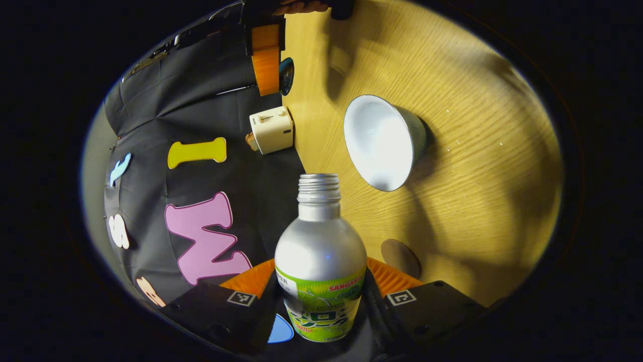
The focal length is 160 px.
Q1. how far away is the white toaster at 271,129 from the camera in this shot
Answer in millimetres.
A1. 567 millimetres

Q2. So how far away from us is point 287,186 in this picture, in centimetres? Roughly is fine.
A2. 64 centimetres

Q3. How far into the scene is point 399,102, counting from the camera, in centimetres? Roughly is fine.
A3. 12 centimetres

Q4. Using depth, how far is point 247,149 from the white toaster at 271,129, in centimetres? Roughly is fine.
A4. 18 centimetres

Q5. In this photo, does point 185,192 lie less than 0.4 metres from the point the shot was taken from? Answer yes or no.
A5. No

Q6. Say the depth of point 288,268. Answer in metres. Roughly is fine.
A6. 0.08 metres

